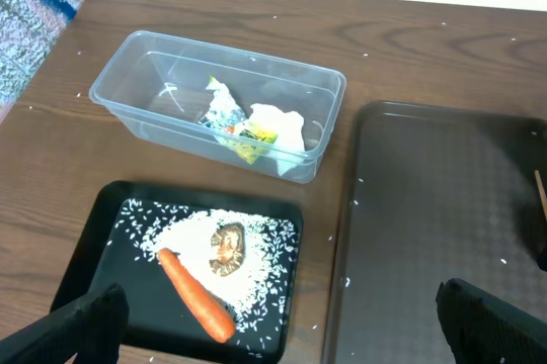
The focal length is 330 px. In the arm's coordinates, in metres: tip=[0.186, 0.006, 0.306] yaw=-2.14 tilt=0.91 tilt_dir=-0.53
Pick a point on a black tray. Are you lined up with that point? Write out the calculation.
Black tray: at (164, 329)
Spot straight below the gripper: (291, 329)
Error right in the image ≈ -0.149 m
Error up in the image ≈ -0.001 m
Image right, in the arm's axes = (cos(yaw), sin(yaw)) = (cos(-2.14), sin(-2.14)) = (-0.539, -0.842)
Image up, in the arm's axes = (-sin(yaw), cos(yaw)) = (0.842, -0.539)
Move = error right * image right + error up * image up = -0.149 * (-0.539, -0.842) + (-0.001) * (0.842, -0.539) = (0.079, 0.126) m
Target = tip + move = (0.186, 0.006) + (0.079, 0.126) = (0.265, 0.132) m
Length of the move = sqrt(0.079^2 + 0.126^2) = 0.149 m
Lined up (within 0.02 m)? 0.149 >= 0.02, so no
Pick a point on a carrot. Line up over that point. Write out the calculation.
Carrot: at (210, 312)
Spot straight below the gripper: (291, 329)
Error right in the image ≈ -0.090 m
Error up in the image ≈ 0.015 m
Image right, in the arm's axes = (cos(yaw), sin(yaw)) = (cos(-2.14), sin(-2.14)) = (-0.539, -0.842)
Image up, in the arm's axes = (-sin(yaw), cos(yaw)) = (0.842, -0.539)
Move = error right * image right + error up * image up = -0.090 * (-0.539, -0.842) + 0.015 * (0.842, -0.539) = (0.061, 0.068) m
Target = tip + move = (0.186, 0.006) + (0.061, 0.068) = (0.247, 0.074) m
Length of the move = sqrt(0.061^2 + 0.068^2) = 0.091 m
Lined up already (within 0.02 m)? 0.091 >= 0.02, so no
